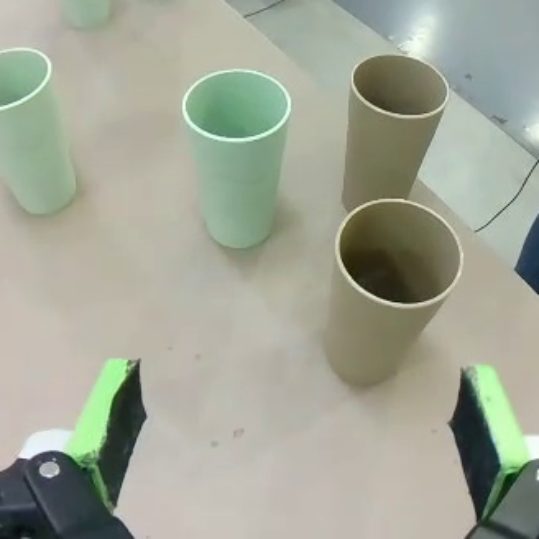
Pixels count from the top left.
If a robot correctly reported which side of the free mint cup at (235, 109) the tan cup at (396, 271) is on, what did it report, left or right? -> right
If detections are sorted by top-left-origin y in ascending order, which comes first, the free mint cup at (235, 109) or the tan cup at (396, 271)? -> the free mint cup
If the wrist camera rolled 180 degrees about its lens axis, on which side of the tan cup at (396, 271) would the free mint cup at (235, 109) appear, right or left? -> right
